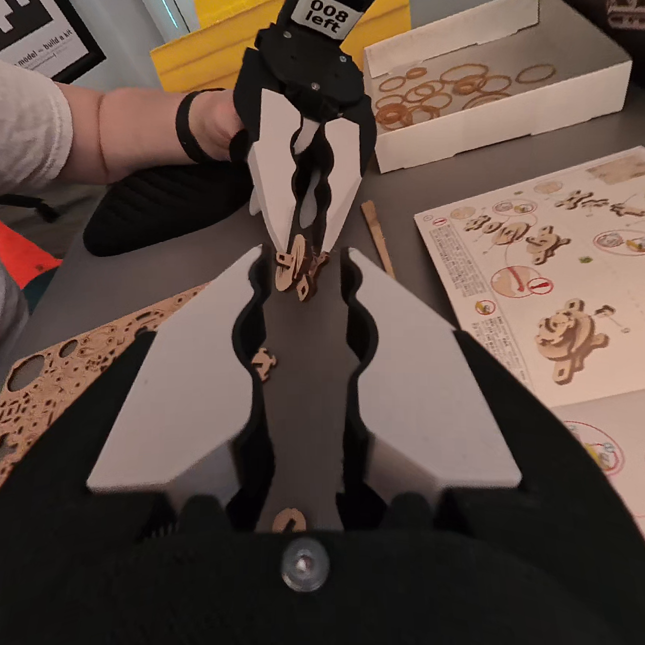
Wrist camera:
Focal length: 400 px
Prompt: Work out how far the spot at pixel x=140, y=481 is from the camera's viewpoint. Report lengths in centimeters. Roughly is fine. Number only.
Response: 7

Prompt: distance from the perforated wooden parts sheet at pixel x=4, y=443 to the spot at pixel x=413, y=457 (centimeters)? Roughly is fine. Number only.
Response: 31

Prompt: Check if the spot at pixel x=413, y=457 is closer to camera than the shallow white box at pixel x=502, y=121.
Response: yes

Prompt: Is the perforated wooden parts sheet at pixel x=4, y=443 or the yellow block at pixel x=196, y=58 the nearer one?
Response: perforated wooden parts sheet

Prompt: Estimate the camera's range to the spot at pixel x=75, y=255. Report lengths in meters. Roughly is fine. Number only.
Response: 0.40

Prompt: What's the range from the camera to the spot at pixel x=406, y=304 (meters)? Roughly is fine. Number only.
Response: 0.10

